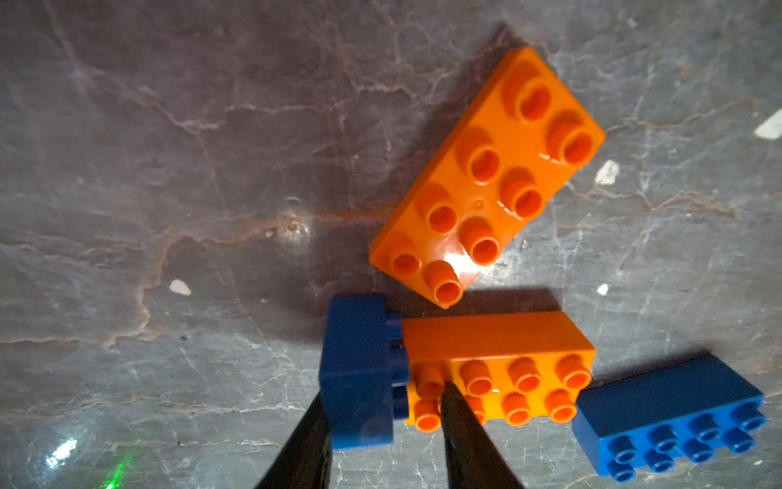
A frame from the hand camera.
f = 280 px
With image x growing to the right, if the target is the longer blue brick at 682,410 and the gripper is at the orange brick at 525,136, is the error (target x minus gripper x) positive or negative?
Answer: positive
Suppose a radar at the camera lens pinged once. Would the echo off the longer blue brick at 682,410 arrive before the echo off the orange brick at 525,136?
Answer: no
In a mirrored, selfie-style preview of this shot, which way from the orange brick at 525,136 is the longer blue brick at 682,410: right or left?
Answer: left
